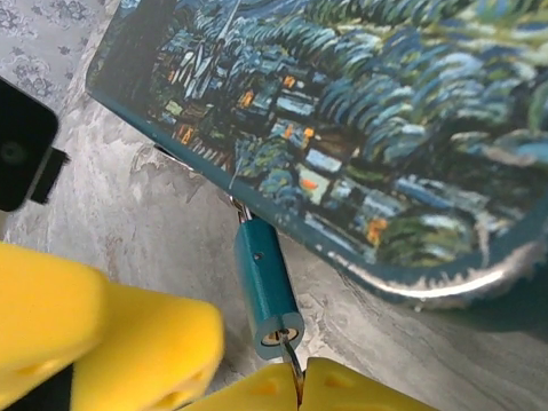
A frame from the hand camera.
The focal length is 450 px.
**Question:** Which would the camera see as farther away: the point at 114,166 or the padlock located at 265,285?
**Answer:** point at 114,166

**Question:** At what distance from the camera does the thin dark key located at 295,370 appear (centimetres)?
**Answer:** 8.6

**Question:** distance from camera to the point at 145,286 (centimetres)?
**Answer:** 23.6

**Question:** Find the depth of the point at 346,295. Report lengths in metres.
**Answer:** 0.139

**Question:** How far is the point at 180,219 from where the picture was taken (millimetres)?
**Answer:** 235

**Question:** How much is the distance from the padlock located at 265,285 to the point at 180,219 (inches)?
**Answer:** 6.0

